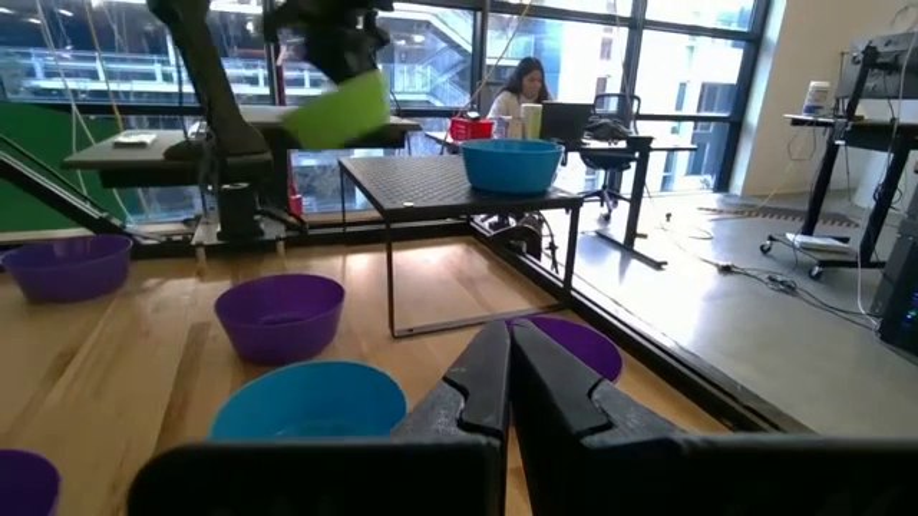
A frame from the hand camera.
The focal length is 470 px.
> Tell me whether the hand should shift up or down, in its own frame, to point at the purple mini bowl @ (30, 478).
For pointing at the purple mini bowl @ (30, 478), the required vertical shift in the gripper's own frame is down.
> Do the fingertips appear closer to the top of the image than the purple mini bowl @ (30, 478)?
Yes.
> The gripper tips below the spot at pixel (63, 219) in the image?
Yes.
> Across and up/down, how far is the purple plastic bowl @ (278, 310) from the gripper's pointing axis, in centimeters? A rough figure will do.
Move the gripper 21 centimeters left and 17 centimeters down.
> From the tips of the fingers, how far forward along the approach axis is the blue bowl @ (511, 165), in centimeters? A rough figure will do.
39 centimeters ahead.
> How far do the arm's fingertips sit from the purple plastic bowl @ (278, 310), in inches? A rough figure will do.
Distance is 18 inches.
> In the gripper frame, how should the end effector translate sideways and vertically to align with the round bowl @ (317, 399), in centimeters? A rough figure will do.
Aligning the claw with the round bowl @ (317, 399) in gripper coordinates takes 12 centimeters left and 16 centimeters down.
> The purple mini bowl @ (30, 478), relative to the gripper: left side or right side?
From what I can see, left.
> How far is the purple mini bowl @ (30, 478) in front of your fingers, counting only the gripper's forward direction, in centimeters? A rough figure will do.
10 centimeters.
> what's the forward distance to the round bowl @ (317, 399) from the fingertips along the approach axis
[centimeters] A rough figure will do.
Around 19 centimeters forward.
